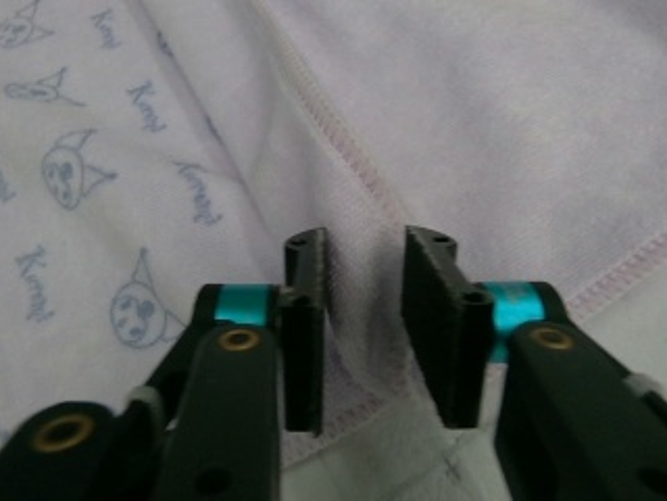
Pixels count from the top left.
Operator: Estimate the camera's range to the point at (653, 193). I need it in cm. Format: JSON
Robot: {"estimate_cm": 11.3}
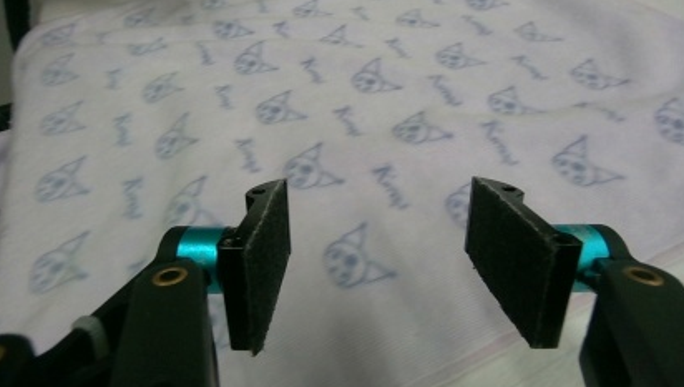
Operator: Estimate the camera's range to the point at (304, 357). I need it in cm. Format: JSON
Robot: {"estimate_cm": 12.3}
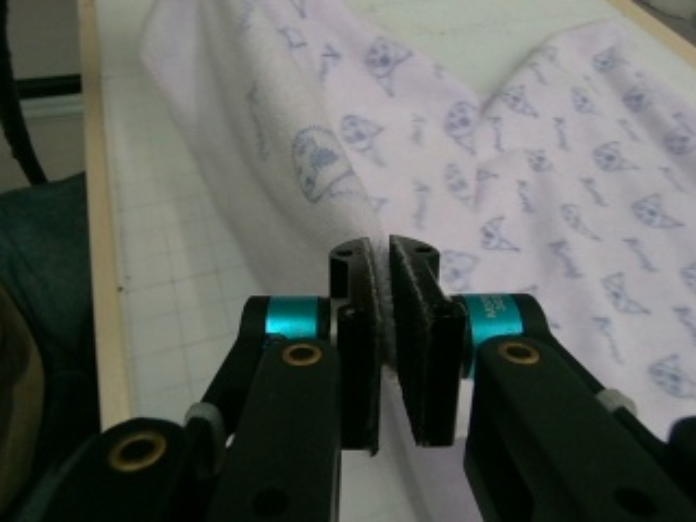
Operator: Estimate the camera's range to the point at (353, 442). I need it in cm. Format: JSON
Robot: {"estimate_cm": 8.3}
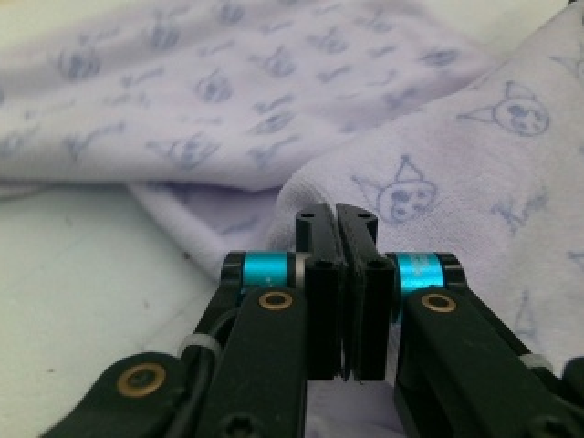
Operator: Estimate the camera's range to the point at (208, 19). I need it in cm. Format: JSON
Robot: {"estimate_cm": 27.5}
